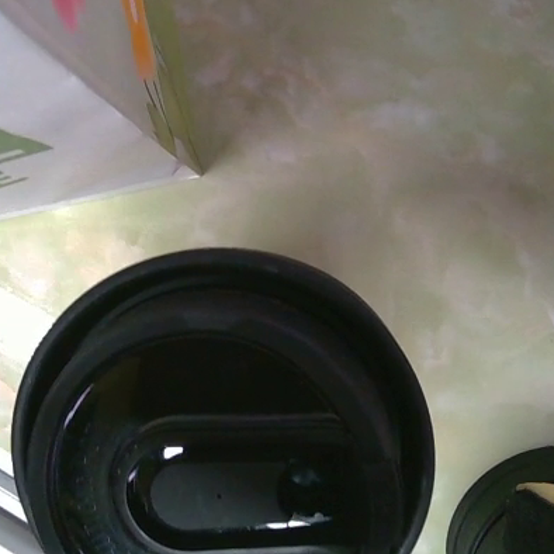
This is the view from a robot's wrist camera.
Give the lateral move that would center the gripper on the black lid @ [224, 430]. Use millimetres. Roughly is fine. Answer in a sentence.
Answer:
Centering the tool tip on the black lid @ [224, 430] calls for a sideways translation of 4 millimetres to the left.
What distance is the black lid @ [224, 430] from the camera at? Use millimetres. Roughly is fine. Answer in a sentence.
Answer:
From the lens, the black lid @ [224, 430] is about 99 millimetres away.
